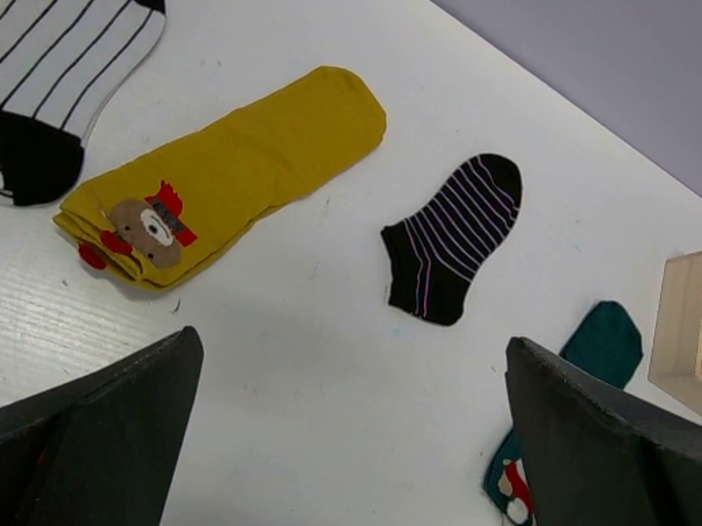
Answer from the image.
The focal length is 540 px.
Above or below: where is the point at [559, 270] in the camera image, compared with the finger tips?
above
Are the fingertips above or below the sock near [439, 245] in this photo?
below
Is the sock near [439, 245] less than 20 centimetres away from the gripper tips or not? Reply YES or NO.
NO
